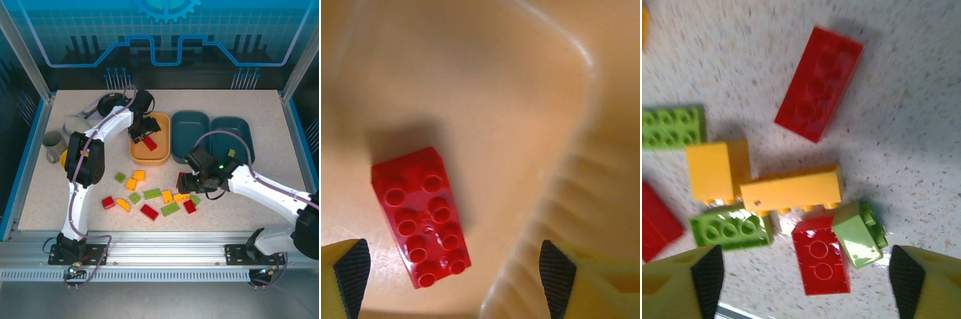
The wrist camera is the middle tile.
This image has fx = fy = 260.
* **left or right the red brick at (420, 215):** Left.
* **gripper line to the orange-yellow tray at (525, 97), vertical (wrist cam):** Up 39 mm.
* **the orange-yellow tray at (525, 97) L/R:** Right.
